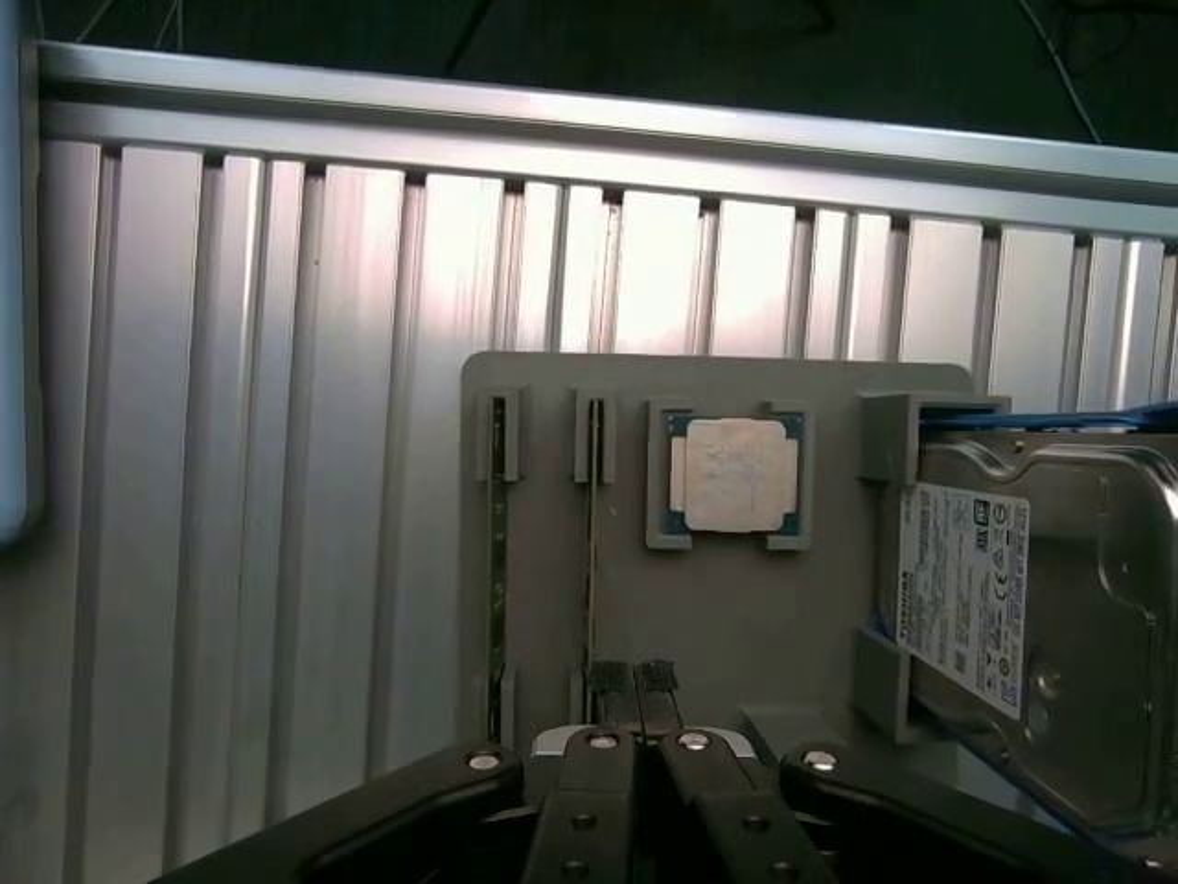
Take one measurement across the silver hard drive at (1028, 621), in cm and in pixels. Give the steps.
True size: about 9.7 cm
Opposite edges: (1028, 433), (1028, 789)
Size in the image = 789 - 433 = 356 px
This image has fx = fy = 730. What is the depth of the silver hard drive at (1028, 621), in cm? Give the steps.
Depth = focal length * true size / size in the image = 730 * 9.7 / 356 = 19.9 cm
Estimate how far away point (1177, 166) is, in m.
0.303
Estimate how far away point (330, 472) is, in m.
0.291
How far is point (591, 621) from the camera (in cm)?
28.0
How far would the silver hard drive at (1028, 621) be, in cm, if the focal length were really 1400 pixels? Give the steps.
Depth = focal length * true size / size in the image = 1400 * 9.7 / 356 = 38.1 cm
